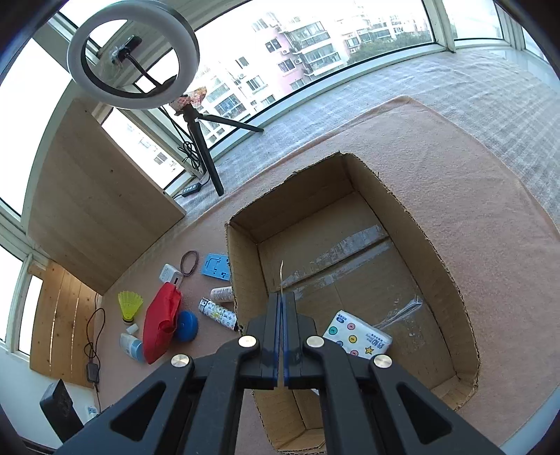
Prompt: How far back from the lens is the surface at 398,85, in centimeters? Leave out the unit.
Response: 32.8

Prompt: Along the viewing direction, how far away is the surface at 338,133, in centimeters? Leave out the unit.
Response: 33.4

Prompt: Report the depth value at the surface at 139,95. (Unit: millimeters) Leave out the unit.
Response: 273

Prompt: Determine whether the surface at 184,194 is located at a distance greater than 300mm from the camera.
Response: Yes

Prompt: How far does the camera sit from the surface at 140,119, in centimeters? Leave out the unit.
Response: 34.2

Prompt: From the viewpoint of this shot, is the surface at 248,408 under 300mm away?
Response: Yes

